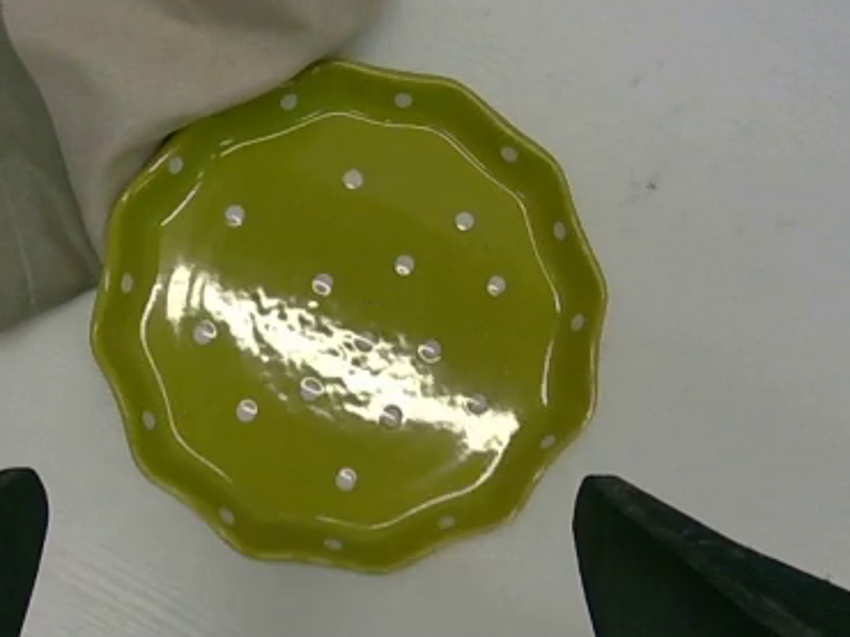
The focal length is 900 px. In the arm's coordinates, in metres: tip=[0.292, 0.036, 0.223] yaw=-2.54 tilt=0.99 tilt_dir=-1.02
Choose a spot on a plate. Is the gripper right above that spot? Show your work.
Plate: pixel (348, 311)
Where the gripper would land: (285, 485)
Error right in the picture ≈ 0.023 m
Error up in the picture ≈ 0.069 m
Picture right, in the arm's axes = (cos(yaw), sin(yaw)) = (cos(-2.54), sin(-2.54)) = (-0.824, -0.566)
Picture up, in the arm's axes = (-sin(yaw), cos(yaw)) = (0.566, -0.824)
Move = error right × picture right + error up × picture up = 0.023 × (-0.824, -0.566) + 0.069 × (0.566, -0.824) = (0.020, -0.070) m
New position = tip + move = (0.292, 0.036) + (0.020, -0.070) = (0.312, -0.034) m
Length of the move = √(0.020² + (-0.070)²) = 0.073 m
Lined up (within 0.02 m)? 0.073 ≥ 0.02, so no
